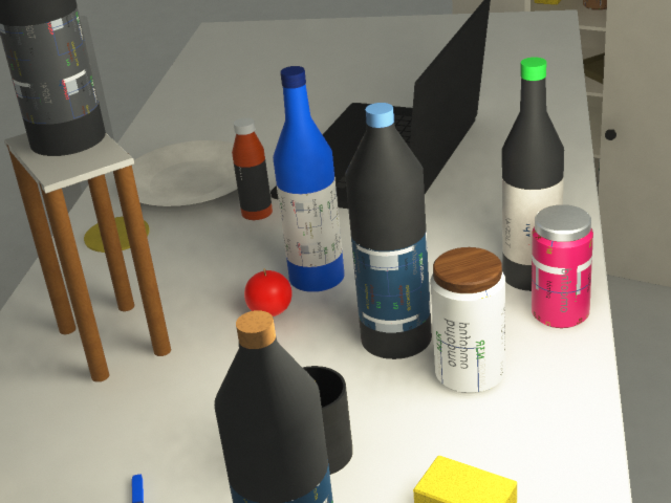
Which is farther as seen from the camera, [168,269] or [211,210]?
[211,210]

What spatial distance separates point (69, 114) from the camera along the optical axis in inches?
47.31

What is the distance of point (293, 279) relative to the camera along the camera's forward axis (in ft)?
4.739

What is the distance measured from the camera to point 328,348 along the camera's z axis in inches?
52.31

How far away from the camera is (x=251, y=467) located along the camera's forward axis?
881mm

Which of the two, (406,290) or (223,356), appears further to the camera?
(223,356)

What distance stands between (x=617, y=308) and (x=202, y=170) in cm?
134.9

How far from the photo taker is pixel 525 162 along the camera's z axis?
1.297 meters

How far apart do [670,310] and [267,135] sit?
4.267ft

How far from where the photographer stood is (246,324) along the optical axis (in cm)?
85.1

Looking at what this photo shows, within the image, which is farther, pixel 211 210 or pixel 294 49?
pixel 294 49

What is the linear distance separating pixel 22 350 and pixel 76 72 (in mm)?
396

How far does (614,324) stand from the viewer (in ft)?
8.688

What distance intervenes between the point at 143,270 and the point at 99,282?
0.250 metres

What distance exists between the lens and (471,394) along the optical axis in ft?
4.038

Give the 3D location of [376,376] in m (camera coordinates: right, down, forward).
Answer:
(0.049, 0.148, 1.273)

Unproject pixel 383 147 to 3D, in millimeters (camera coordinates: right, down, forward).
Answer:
(52, -114, 1172)
